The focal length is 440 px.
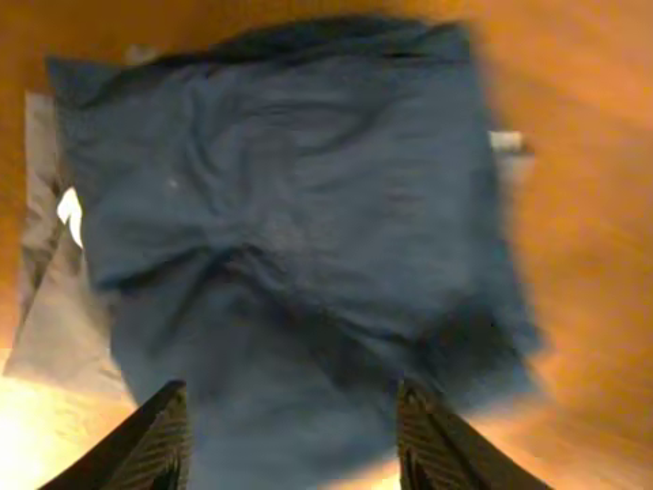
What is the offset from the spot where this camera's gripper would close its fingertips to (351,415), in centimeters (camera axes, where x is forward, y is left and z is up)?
(13.7, -2.0, -5.5)

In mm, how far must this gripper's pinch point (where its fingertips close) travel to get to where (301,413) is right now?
141

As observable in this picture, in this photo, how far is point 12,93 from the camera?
0.338 metres

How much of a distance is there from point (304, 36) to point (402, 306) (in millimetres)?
223

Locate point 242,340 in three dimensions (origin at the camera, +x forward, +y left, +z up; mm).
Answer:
(229, 44, -50)

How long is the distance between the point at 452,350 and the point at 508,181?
0.180m

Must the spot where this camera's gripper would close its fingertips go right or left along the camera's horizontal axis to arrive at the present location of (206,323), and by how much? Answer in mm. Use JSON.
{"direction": "left", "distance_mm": 55}

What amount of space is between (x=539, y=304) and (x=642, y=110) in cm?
18.1

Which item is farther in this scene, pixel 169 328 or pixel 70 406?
pixel 70 406

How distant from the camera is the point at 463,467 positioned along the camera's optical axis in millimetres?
61

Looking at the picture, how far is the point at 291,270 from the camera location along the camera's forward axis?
256mm

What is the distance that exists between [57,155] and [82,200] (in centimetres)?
15.1

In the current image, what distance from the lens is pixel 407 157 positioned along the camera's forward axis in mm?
244

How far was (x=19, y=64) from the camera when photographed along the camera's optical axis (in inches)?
13.32

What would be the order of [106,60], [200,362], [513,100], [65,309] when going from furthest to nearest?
[513,100] > [106,60] > [65,309] > [200,362]

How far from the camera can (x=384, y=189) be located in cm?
24.9

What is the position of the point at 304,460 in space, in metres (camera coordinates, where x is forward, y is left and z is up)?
(0.228, 0.012, -0.112)

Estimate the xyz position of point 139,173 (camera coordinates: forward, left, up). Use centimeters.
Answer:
(22.6, 9.8, 3.8)

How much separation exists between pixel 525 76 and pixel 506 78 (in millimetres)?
16

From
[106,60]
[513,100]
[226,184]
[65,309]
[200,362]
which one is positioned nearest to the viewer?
[200,362]

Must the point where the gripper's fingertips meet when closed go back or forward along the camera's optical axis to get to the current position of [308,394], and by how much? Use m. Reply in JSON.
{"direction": "forward", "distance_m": 0.134}

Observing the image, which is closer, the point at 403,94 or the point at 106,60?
the point at 403,94

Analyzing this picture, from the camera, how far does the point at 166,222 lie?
0.233 meters

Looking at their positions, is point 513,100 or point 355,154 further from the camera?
point 513,100

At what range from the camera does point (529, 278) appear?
14.80 inches

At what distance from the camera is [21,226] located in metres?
0.339

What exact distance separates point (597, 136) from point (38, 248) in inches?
18.06
